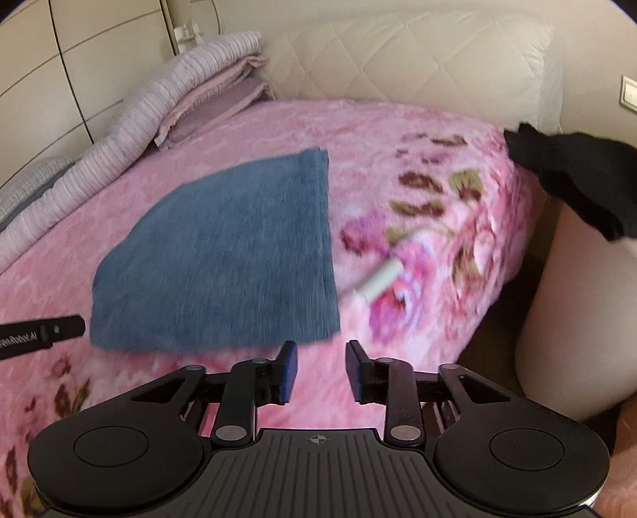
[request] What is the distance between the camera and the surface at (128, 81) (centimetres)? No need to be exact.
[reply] 146
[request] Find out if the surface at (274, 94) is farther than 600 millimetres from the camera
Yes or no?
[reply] yes
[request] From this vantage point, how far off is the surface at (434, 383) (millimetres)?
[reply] 84
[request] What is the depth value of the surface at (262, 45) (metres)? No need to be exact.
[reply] 0.81
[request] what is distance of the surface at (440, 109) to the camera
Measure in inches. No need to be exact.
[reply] 21
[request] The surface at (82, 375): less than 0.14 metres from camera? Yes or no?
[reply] no
